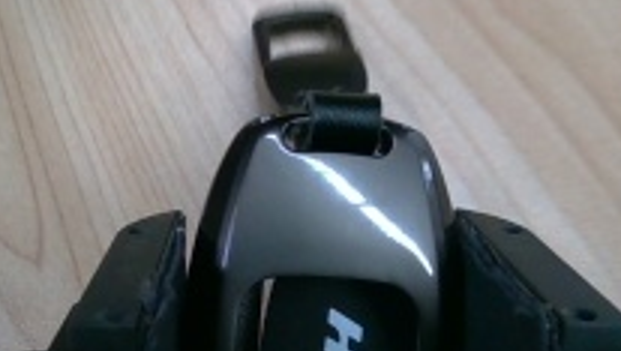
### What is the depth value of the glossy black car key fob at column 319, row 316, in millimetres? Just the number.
84

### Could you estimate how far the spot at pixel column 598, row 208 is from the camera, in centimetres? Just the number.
14.7

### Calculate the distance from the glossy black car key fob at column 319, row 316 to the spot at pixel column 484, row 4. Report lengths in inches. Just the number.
4.1

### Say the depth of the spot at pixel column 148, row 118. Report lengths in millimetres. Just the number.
149

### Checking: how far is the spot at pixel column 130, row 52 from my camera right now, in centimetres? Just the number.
15.4

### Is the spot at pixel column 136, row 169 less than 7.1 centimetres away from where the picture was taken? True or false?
False.

